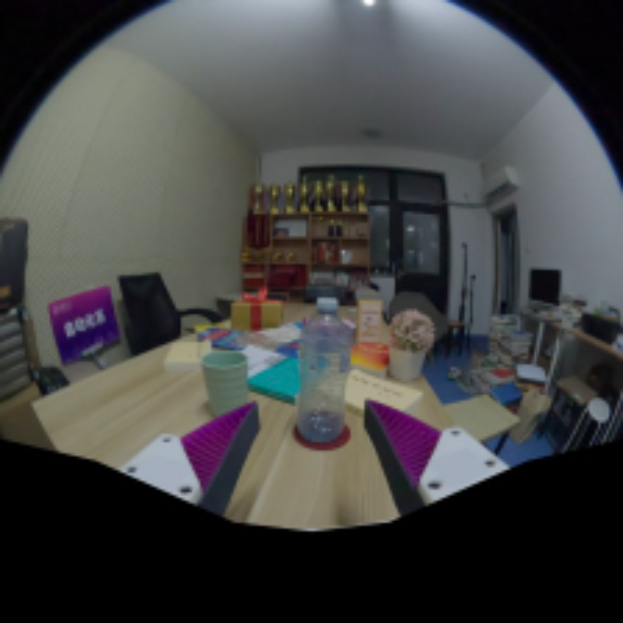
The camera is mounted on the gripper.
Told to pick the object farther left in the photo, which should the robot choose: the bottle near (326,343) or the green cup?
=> the green cup
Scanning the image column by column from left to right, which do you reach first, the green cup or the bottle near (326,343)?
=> the green cup
